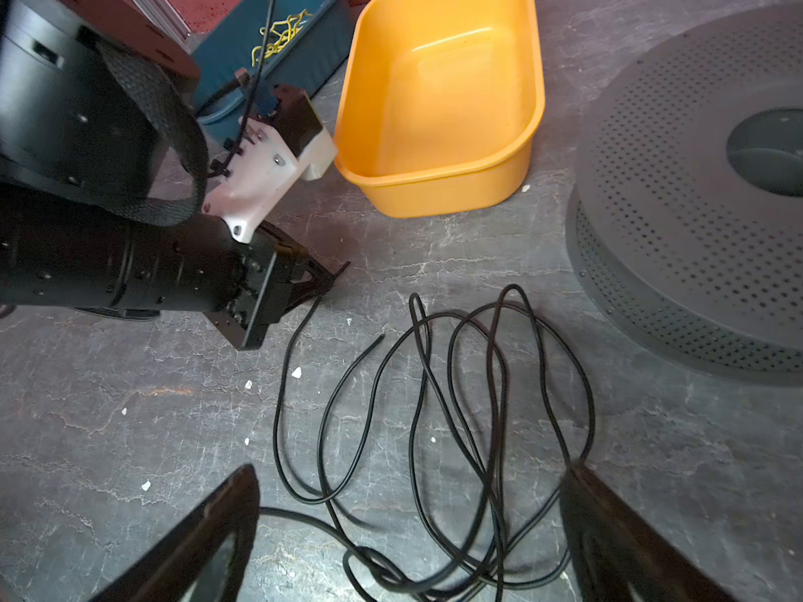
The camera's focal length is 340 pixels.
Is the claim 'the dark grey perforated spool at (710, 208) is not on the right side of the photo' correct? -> no
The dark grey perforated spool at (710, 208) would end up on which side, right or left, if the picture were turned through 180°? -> left
